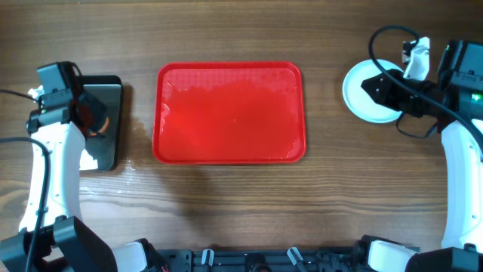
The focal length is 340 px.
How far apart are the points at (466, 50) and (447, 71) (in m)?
0.04
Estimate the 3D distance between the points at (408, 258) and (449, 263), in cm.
13.8
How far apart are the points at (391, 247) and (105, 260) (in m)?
0.47
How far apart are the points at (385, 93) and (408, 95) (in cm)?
3.9
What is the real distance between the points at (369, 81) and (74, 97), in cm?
56.3
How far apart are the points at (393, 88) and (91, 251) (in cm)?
55.0
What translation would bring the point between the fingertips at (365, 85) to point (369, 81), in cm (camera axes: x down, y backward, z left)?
-0.4, 2.3, 0.1
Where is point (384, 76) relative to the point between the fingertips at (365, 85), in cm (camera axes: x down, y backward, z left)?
-0.8, 6.7, -1.2
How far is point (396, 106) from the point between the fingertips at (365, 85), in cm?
10.2
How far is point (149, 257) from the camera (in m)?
0.70
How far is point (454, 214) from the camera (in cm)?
44.3
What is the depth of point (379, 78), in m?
0.68
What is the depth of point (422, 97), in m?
0.58
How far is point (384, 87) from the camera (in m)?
0.65
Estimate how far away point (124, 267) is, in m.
0.58
